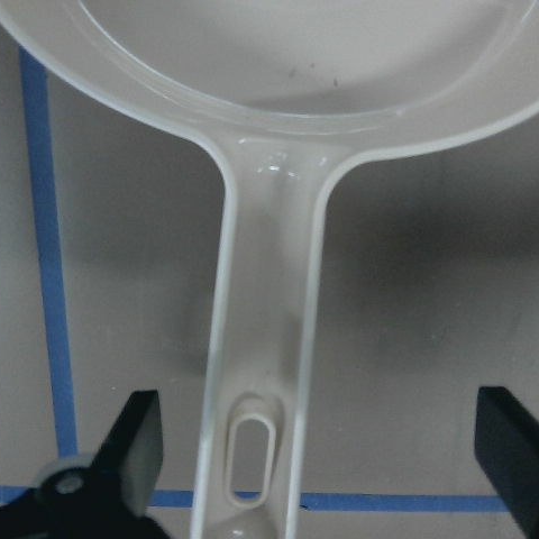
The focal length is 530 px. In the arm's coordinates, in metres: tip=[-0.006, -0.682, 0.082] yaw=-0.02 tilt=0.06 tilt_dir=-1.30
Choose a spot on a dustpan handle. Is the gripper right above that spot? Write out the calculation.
Dustpan handle: at (254, 371)
Spot straight below the gripper: (315, 377)
Error right in the image ≈ -0.019 m
Error up in the image ≈ 0.005 m
Image right, in the arm's axes = (cos(yaw), sin(yaw)) = (cos(-0.02), sin(-0.02)) = (1.000, -0.020)
Image up, in the arm's axes = (-sin(yaw), cos(yaw)) = (0.020, 1.000)
Move = error right × image right + error up × image up = -0.019 × (1.000, -0.020) + 0.005 × (0.020, 1.000) = (-0.019, 0.005) m
Goal = tip + move = (-0.006, -0.682) + (-0.019, 0.005) = (-0.025, -0.677) m
Length of the move = √((-0.019)² + 0.005²) = 0.01965 m
Lined up (within 0.02 m)? 0.01965 < 0.02, so yes
